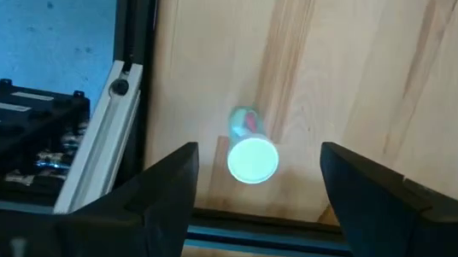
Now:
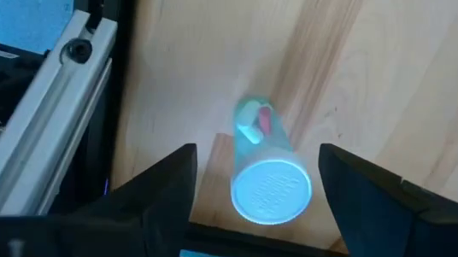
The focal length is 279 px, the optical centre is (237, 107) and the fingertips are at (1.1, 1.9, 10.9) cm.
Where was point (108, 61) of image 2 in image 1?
[138, 92]
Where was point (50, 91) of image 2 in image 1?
[105, 117]
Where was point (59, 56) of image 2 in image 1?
[108, 92]
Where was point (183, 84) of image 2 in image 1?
[190, 103]
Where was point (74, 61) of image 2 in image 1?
[117, 95]
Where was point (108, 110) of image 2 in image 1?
[139, 127]
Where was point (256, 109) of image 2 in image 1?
[244, 114]
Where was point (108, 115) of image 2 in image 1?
[139, 131]
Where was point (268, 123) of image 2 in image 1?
[254, 123]
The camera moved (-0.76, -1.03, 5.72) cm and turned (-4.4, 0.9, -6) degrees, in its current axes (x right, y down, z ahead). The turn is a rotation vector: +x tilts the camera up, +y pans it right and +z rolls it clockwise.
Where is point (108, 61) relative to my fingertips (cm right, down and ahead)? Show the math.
Same point in image 1: (138, 92)
Lens distortion: small
Corrected for the turn = (138, 92) rotated by (4.4, -0.9, 6) degrees = (135, 60)
Disparity in x = 135 − 108 = 27 px
Pixels from centre = 135 − 237 = -102 px
Depth = (focal length × move right − pixels from centre × move ahead) / disparity = (279 × (-0.76) − (-102) × 5.72) / 27 = (-212.04 − (-583.44)) / 27 = 371.4 / 27 = 13.8 cm
Right of the camera = (x − centre x) × depth / focal length = (108 − 237) × 13.8 / 279 = -6.4 cm
Down from the camera = (y − centre y) × depth / focal length = (61 − 107) × 13.8 / 279 = -2.3 cm
Offset = (right, down, depth) − fingertips = (-6.4, -2.3, 13.8) − (1.1, 1.9, 10.9) = (-7.5, -4.2, 2.9) cm
Between the fingers? no
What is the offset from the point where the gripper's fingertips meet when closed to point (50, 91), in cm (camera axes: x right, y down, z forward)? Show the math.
Same point in image 1: (105, 117)
Lens distortion: small
Corrected for the turn = (105, 117) rotated by (4.4, -0.9, 6) degrees = (100, 81)
Disparity in x = 100 − 50 = 50 px
Pixels from centre = 100 − 237 = -137 px
Depth = (focal length × move right − pixels from centre × move ahead) / disparity = (279 × (-0.76) − (-137) × 5.72) / 50 = (-212.04 − (-783.64)) / 50 = 571.6 / 50 = 11.4 cm
Right of the camera ≈ -7.8 cm
Down from the camera ≈ -0.6 cm
Offset = (right, down, depth) − fingertips = (-7.8, -0.6, 11.4) − (1.1, 1.9, 10.9) = (-8.9, -2.5, 0.5) cm
Between the fingers? no
